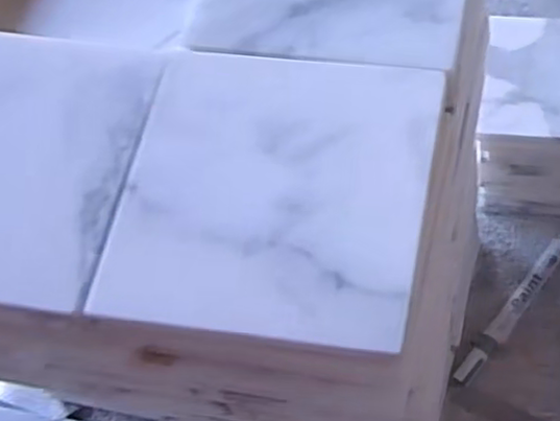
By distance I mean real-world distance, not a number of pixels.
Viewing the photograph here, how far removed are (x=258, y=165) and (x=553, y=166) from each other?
1.070 feet

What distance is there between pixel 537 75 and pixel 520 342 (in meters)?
0.204

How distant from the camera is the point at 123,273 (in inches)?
9.24

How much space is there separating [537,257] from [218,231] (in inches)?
15.22

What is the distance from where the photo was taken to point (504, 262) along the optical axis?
0.553 m

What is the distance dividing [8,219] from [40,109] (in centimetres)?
4.3

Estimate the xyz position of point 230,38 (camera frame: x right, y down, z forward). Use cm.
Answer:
(-1.6, -6.2, 26.8)

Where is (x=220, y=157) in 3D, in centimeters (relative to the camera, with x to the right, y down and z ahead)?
(-1.8, -1.7, 24.4)

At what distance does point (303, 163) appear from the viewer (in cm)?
23.5

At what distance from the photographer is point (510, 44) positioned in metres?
0.498

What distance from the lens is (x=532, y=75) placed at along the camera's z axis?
18.93 inches

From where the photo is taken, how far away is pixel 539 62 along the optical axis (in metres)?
0.484

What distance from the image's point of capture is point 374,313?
205 millimetres

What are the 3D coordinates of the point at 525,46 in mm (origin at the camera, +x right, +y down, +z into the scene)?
(179, -121, 494)

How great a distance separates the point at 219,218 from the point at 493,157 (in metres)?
0.321

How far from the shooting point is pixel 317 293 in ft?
0.696

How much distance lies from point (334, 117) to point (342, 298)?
2.59 inches

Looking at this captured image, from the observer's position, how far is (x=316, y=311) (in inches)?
8.20
